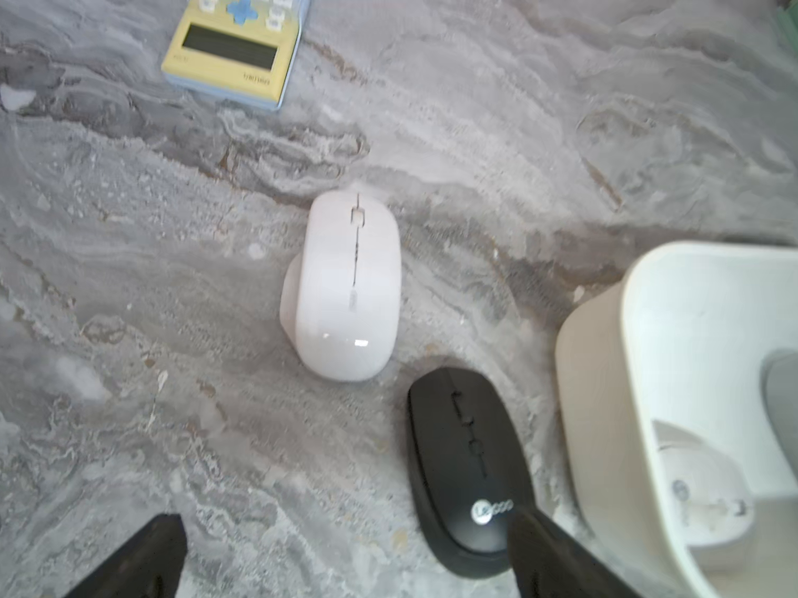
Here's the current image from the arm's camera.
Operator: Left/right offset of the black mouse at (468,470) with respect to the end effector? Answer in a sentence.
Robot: The lateral move that lines the hand up with the black mouse at (468,470) is 2.3 inches right.
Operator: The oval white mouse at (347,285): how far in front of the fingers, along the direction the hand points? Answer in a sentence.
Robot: Depth-wise, along the approach, the oval white mouse at (347,285) lies in front of the fingers by 4.4 inches.
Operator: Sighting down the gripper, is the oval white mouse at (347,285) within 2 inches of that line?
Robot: Yes.
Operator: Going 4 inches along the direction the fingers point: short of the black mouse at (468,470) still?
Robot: No.
